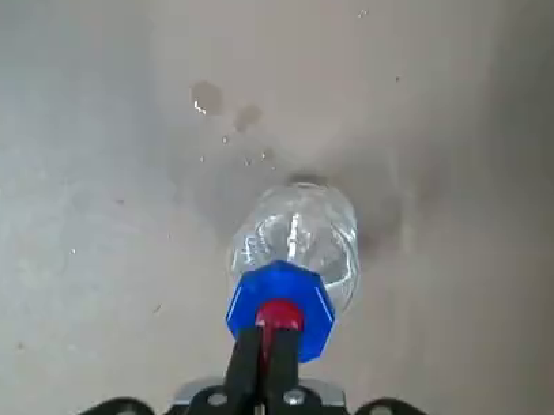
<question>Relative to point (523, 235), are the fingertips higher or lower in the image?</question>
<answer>Lower.</answer>
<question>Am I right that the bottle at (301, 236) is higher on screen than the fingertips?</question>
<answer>Yes.</answer>
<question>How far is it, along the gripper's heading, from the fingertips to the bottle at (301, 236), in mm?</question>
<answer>Approximately 66 mm.</answer>
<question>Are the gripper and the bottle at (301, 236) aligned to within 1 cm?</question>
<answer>No.</answer>
